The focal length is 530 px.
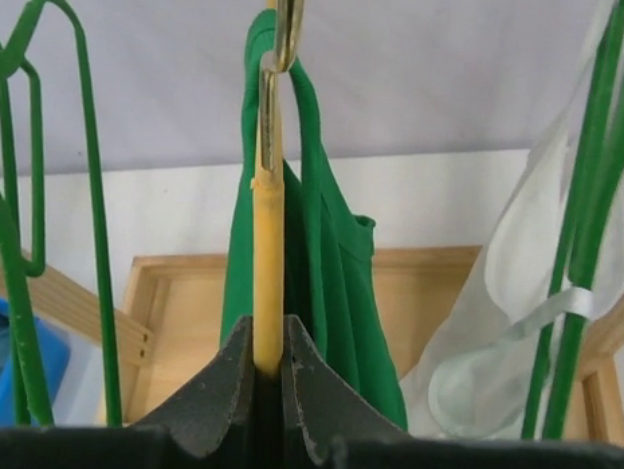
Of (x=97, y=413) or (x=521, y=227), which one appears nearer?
(x=521, y=227)

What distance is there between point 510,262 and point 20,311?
1.004ft

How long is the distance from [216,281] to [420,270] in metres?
0.274

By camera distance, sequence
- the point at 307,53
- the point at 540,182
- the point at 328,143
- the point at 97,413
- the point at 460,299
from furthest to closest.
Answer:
the point at 328,143
the point at 97,413
the point at 307,53
the point at 460,299
the point at 540,182

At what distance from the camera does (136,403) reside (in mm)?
662

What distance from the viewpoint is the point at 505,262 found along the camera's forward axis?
14.62 inches

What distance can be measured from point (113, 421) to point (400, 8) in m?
0.479

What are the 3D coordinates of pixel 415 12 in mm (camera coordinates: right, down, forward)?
(107, -231, 559)

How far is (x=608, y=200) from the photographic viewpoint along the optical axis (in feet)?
0.616

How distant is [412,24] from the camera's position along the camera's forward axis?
1.877 ft

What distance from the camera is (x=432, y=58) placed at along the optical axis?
2.002 ft

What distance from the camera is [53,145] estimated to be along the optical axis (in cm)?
83.3

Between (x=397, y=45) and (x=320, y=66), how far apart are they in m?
0.095

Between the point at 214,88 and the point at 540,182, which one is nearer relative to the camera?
the point at 540,182

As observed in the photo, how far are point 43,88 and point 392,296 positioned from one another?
551 millimetres

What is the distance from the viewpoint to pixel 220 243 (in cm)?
75.5

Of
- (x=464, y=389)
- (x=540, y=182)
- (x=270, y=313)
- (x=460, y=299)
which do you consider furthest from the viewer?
(x=460, y=299)

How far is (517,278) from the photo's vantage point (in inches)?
14.61

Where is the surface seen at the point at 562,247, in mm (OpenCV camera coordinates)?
(132, 7, 282)

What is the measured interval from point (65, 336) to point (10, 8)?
1.425 feet

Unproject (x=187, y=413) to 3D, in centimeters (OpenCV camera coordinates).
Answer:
(-1.9, 2.7, 7.7)

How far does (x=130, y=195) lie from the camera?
83.5 cm

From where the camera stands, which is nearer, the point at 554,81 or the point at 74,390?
the point at 554,81
